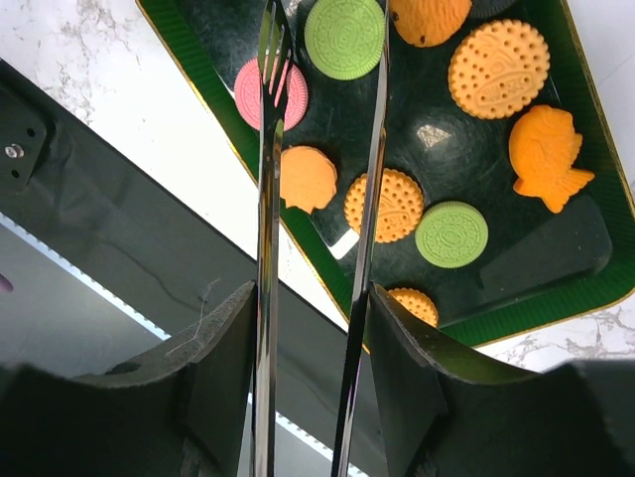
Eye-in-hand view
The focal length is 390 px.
Held up as a printed transparency and seen from its reverse side, which side of the round pink cookie at column 248, row 79 would the ridged orange cookie at column 499, row 67 be on, right or left? Answer: left
If the camera had to face the ridged orange cookie at column 499, row 67 squarely, which way would it rotate, left or right? Answer: right
To measure how far the orange fish-shaped cookie at column 546, row 143 is from the gripper, holding the tape's zero end at the gripper, which way would the tape run as seen from the camera, left or right? Answer: right
If a person has spotted the round pink cookie at column 248, row 79, is looking leftward in the picture the right advice for finding the orange fish-shaped cookie at column 546, row 143? Answer: no
